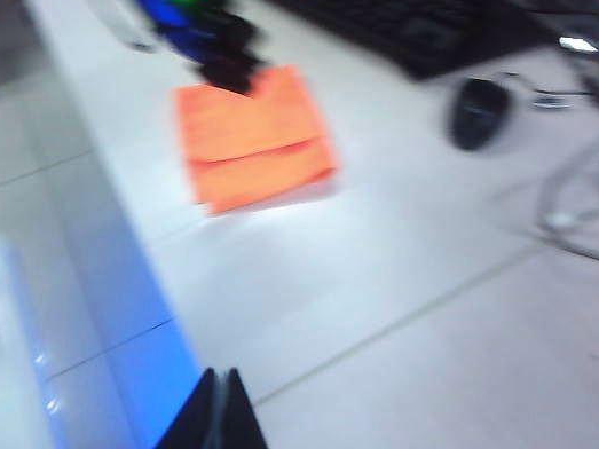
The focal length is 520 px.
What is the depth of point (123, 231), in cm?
147.1
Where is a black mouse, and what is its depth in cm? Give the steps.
Position in the image: (482, 105)
Edge pixels: (455, 104), (502, 128)
Size in pixels = √((502 - 455)² + (128 - 104)²) = 53 px
Physical size ≈ 5.4 cm
Depth = focal length × physical size / size in pixels = 520 × 5.4 / 53 = 53.0 cm
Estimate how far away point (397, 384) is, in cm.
41.7
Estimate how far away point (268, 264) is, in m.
0.486
